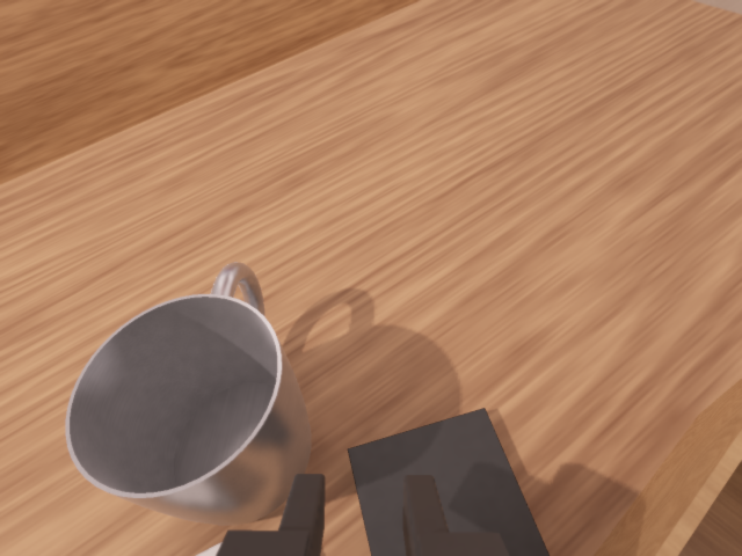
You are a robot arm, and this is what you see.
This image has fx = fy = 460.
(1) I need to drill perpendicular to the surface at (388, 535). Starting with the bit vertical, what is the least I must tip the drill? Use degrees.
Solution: Approx. 0 degrees.
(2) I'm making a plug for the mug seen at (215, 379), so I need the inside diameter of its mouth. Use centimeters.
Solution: Approx. 7.5 cm.
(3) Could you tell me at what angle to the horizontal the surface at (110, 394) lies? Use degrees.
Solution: Approx. 89 degrees.
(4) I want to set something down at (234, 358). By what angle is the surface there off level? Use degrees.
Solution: Approx. 85 degrees.
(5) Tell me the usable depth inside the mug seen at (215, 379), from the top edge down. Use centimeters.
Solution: Approx. 7.1 cm.
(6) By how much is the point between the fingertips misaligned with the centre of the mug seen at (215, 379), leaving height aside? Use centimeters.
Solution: Approx. 7.8 cm.
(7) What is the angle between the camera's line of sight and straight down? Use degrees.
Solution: Approx. 38 degrees.
